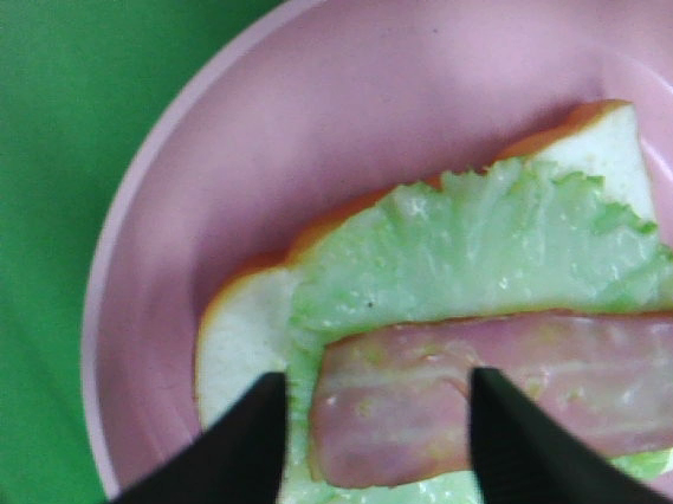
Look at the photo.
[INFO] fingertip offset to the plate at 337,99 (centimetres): 1 to the left, then 6 up, then 5 forward
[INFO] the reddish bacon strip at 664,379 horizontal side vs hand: right
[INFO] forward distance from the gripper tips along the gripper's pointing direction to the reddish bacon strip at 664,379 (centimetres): 3
